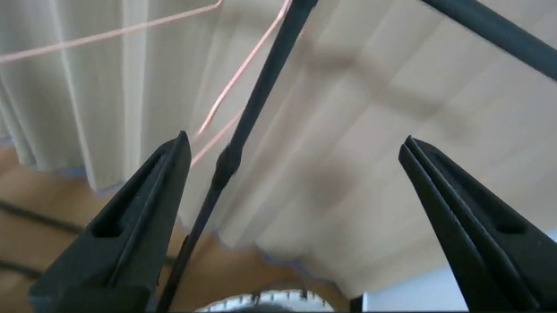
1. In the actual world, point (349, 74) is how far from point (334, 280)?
about 96.5 cm
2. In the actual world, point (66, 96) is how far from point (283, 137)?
about 60.7 cm
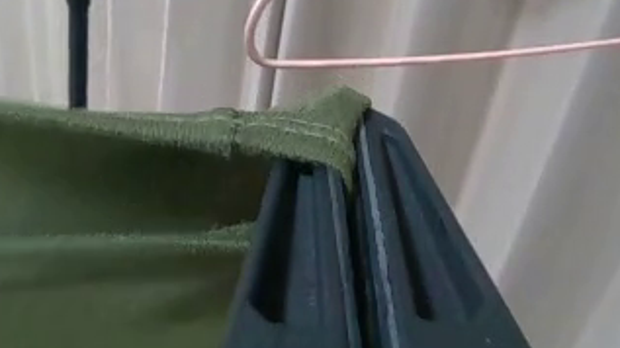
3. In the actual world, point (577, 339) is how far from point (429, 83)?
about 35.4 cm
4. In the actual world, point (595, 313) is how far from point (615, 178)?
about 17.2 cm
